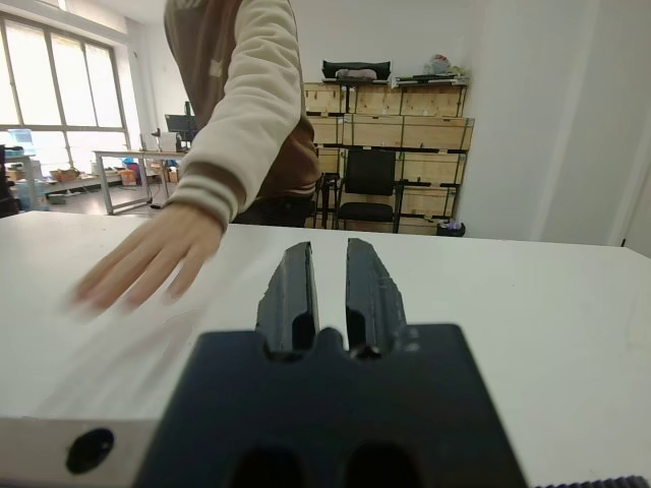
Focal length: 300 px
Query: Which is more close to camera, point (408, 33) or point (27, 368)? Tell me briefly.
Result: Closer: point (27, 368)
Query: Point (292, 208) — depth? A rough figure will do. Tell me briefly.
Result: Roughly 0.9 metres.
Query: Locate a black chair and estimate the distance from the camera (m). It may not be in the frame, in which case answer "missing".
Result: (368, 183), 2.5 metres
